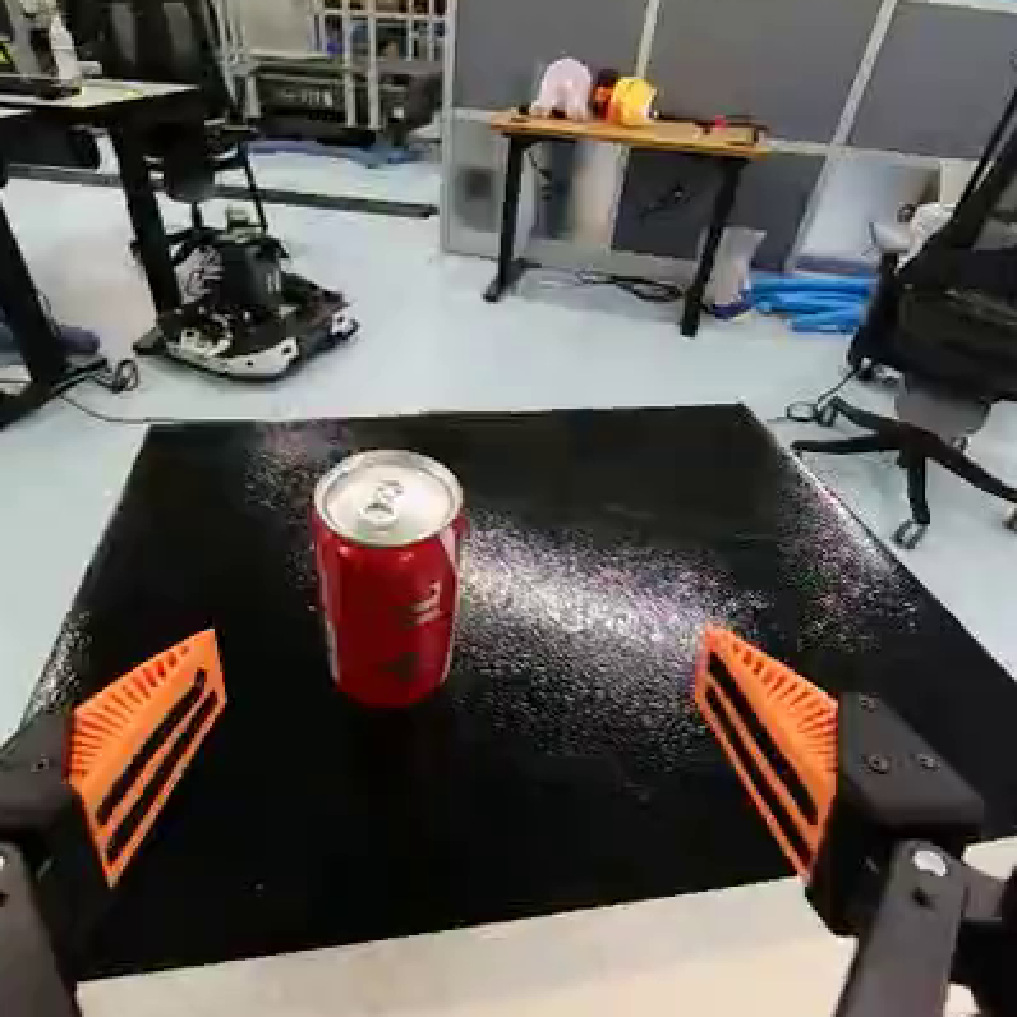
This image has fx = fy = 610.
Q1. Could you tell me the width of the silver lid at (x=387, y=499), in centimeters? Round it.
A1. 5 cm wide.

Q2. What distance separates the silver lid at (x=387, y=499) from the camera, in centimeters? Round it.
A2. Estimated at 23 cm.

